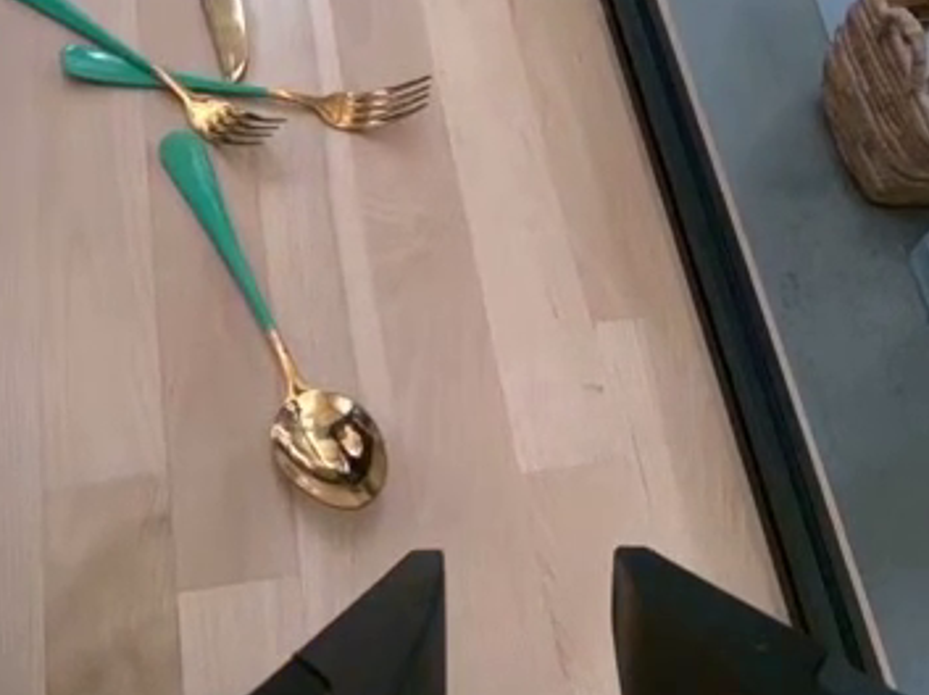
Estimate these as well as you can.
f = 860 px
**Question:** As the gripper's camera sees it, which way, up or down, to aim at the teal handle at pixel 185,154?
a. down b. up
**Answer:** b

**Question:** Before grasping the gold fork at pixel 353,111, what lateral and vertical alignment move is needed?
a. left 0.05 m / down 0.06 m b. right 0.05 m / up 0.06 m c. left 0.05 m / up 0.06 m d. right 0.05 m / down 0.06 m
**Answer:** c

**Question:** side-to-side offset of the teal handle at pixel 185,154 from fingertips
a. right 0.13 m b. left 0.13 m
**Answer:** b

**Question:** Give the horizontal offset in the image from the fingertips to the spoon.
a. left 0.06 m b. right 0.06 m
**Answer:** a

**Question:** What's the forward offset of the spoon from the fingertips along the tool axis?
a. 0.44 m b. 0.22 m c. 0.11 m
**Answer:** b

**Question:** Given the gripper's current pointing direction, how far ahead of the fingertips is the gold fork at pixel 353,111?
a. 0.34 m b. 0.50 m
**Answer:** a

**Question:** The teal handle at pixel 185,154 — how far ahead of the fingertips along the approach axis?
a. 0.20 m b. 0.31 m
**Answer:** b

